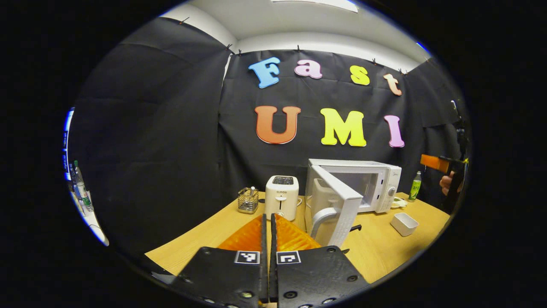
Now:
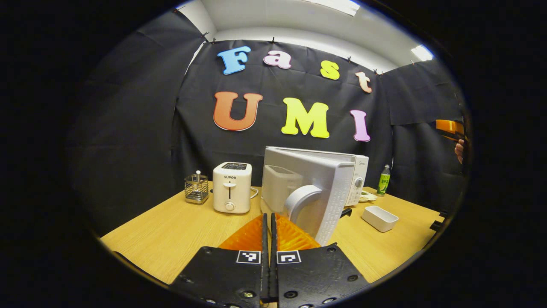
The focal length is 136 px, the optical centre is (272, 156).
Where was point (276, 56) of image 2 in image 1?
[306, 65]
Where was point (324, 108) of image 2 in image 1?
[360, 116]
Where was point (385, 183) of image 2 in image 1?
[416, 189]
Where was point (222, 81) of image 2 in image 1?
[259, 94]
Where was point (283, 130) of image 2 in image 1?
[322, 141]
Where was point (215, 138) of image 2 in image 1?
[260, 151]
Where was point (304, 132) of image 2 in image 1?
[342, 142]
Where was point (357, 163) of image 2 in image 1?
[390, 174]
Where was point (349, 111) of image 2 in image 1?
[383, 117]
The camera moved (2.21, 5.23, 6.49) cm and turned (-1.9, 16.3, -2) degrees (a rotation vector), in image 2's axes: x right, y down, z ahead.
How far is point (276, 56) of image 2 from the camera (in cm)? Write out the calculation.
Same point in image 1: (306, 65)
Lens distortion: too large to triangulate
Estimated depth ≈ 82.2 cm
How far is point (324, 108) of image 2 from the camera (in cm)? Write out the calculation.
Same point in image 1: (360, 116)
Lens distortion: too large to triangulate
Estimated depth ≈ 89.6 cm
